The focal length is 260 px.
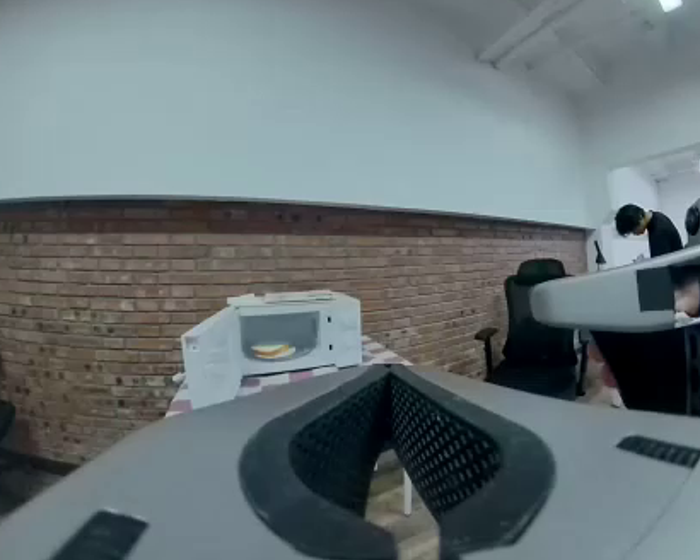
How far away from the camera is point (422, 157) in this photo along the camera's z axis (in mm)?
1317

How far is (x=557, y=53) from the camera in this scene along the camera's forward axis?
1427mm

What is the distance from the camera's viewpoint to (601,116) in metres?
1.786

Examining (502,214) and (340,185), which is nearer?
(340,185)

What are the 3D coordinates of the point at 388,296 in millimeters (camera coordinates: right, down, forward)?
(212, 94, 1438)

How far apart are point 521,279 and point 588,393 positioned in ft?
2.767

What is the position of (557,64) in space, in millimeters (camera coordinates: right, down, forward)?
(2117, -2177, 1559)

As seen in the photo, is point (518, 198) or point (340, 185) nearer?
point (340, 185)

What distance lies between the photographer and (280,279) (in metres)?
1.254

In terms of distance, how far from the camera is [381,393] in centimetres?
10.5

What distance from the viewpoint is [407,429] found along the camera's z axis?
3.83 inches

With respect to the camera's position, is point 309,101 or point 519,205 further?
point 519,205

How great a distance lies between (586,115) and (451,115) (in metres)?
2.404

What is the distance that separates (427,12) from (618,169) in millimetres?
2657

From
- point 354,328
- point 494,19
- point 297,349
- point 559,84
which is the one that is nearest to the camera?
point 354,328

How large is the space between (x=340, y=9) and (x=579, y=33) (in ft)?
7.480

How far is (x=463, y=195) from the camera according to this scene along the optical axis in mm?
1424

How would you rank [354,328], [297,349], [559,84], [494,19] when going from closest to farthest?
[354,328]
[297,349]
[494,19]
[559,84]

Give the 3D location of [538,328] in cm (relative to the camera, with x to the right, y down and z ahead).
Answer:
(119.3, 35.6, 141.3)

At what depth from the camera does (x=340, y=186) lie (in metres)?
1.178

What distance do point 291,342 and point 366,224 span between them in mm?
712

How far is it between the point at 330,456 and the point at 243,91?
1.397m

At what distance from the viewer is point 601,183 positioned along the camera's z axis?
77.74 inches
